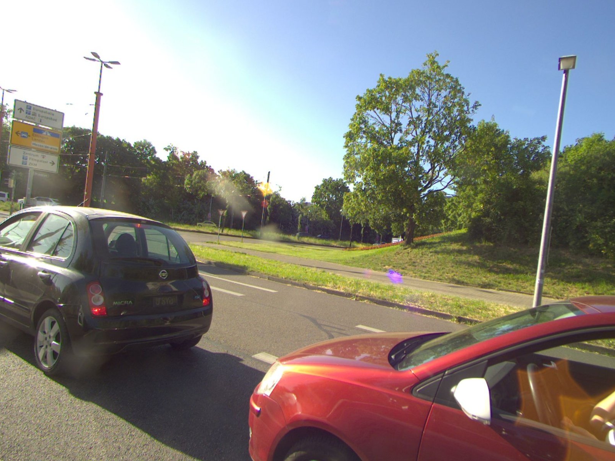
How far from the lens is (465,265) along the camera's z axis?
18810mm

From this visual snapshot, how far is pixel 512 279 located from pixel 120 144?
223 ft

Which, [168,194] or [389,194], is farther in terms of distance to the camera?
[168,194]

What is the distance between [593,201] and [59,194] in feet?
241

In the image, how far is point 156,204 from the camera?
71566 mm

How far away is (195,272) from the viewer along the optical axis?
4243mm

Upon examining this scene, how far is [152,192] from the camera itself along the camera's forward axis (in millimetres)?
73525

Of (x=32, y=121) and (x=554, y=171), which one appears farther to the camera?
(x=32, y=121)

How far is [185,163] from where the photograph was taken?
79.2m

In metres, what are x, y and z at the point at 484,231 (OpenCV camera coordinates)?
(9.91, 0.03, 21.01)

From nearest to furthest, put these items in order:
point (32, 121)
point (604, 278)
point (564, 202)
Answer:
point (604, 278), point (564, 202), point (32, 121)

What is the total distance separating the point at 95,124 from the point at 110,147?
3867 centimetres

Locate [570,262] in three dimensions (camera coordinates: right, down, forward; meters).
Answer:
(11.93, 1.39, 16.97)

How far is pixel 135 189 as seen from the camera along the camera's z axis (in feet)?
245

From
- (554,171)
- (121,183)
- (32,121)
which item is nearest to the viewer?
(554,171)

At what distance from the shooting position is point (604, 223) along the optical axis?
56.6ft

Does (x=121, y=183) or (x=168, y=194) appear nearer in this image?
(x=121, y=183)

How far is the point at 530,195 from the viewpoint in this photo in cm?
1979

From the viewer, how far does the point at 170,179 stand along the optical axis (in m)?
73.9

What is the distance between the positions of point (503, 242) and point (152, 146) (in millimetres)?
70036

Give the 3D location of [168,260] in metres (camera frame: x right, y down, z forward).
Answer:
(-1.48, 0.31, 4.06)

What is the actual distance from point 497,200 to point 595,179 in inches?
185

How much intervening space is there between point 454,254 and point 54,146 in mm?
22507
